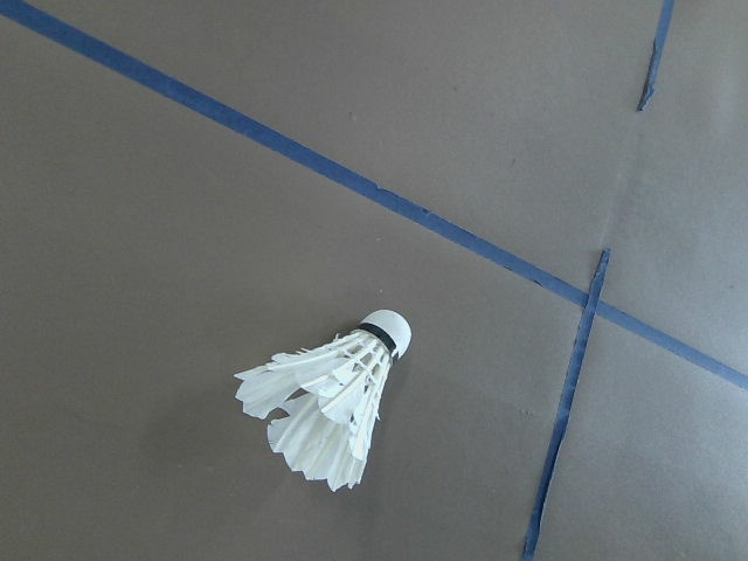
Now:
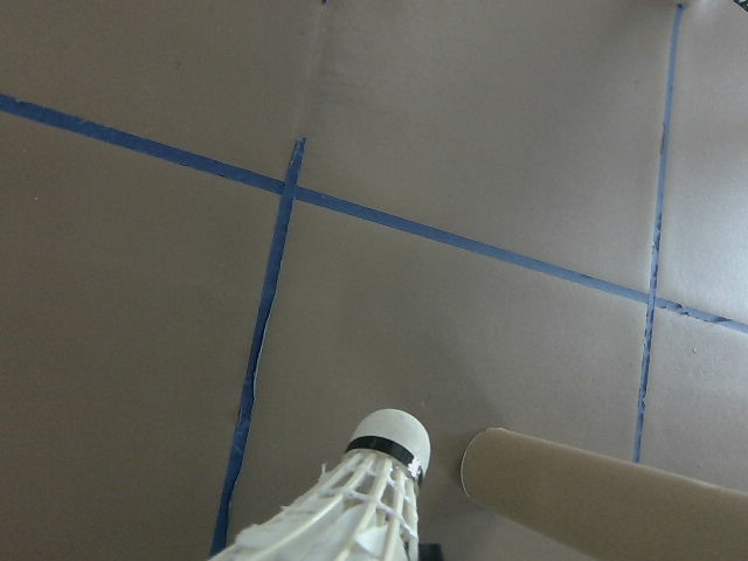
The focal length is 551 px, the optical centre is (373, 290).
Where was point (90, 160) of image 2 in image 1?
[430, 255]
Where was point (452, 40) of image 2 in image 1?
[740, 159]
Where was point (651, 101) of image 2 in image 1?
out of view
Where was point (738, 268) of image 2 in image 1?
out of view
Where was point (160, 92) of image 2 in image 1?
[496, 190]
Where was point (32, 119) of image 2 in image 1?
[387, 207]
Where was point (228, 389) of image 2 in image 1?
[518, 519]
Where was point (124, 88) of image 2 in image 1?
[466, 182]
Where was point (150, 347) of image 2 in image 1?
[456, 464]
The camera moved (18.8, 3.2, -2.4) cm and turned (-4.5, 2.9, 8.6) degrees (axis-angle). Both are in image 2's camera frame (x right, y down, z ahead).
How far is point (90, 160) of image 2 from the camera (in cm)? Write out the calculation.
Match in image 1: (430, 255)
Lens distortion: small
Without the rotation = (430, 255) rotated by (4.5, -2.9, -8.6) degrees = (393, 205)
Parallax in x = 393 - 90 = 303 px
Pixels from centre = 393 - 373 = 20 px
Depth = (focal length * move right - pixels from centre * move ahead) / parallax = (551 * 18.8 - 20 * (-2.4)) / 303 = (10358.8 - (-48)) / 303 = 10406.8 / 303 = 34.3 cm
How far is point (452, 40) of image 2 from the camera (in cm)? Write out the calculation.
Match in image 1: (740, 159)
Lens distortion: small
Without the rotation = (740, 159) rotated by (4.5, -2.9, -8.6) degrees = (683, 66)
Parallax in x = 683 - 452 = 231 px
Pixels from centre = 683 - 373 = 310 px
Depth = (focal length * move right - pixels from centre * move ahead) / parallax = (551 * 18.8 - 310 * (-2.4)) / 231 = (10358.8 - (-744)) / 231 = 11102.8 / 231 = 48.1 cm
